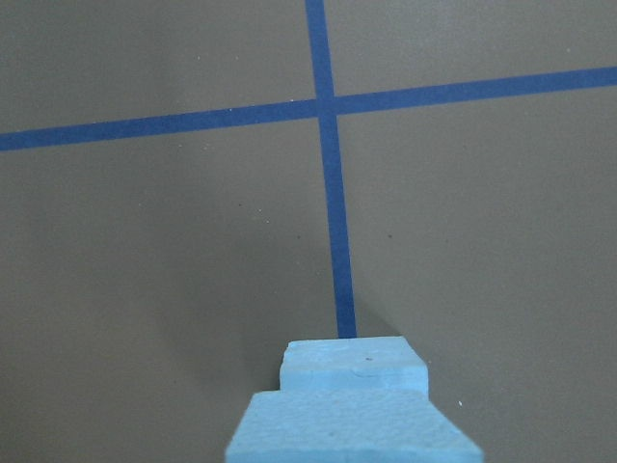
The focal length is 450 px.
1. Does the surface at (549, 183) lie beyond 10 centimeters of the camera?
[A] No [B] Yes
B
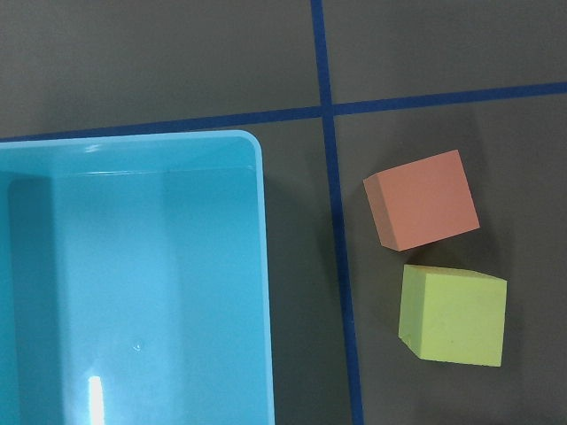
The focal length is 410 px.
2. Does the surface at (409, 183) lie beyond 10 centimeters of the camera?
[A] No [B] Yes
B
